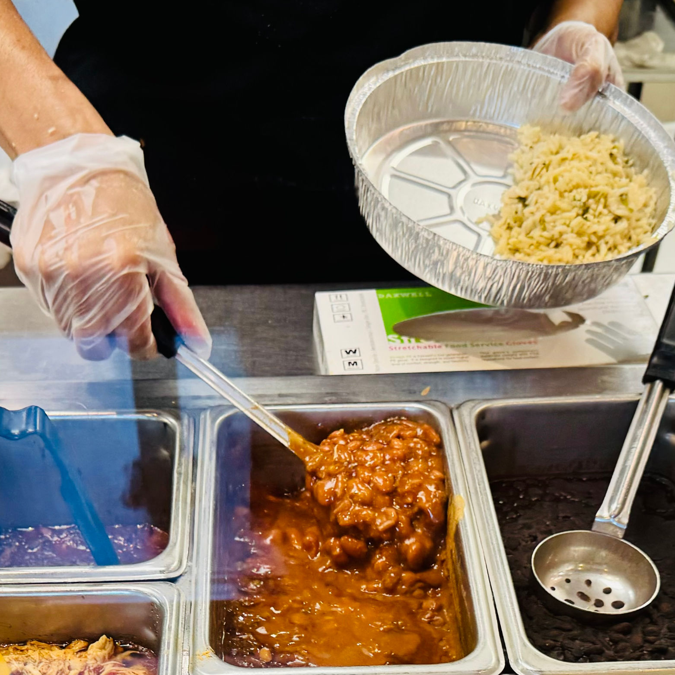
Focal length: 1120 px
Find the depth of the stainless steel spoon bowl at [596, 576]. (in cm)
73.5
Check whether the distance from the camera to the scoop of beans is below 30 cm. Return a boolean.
false
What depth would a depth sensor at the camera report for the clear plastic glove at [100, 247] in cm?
68.6
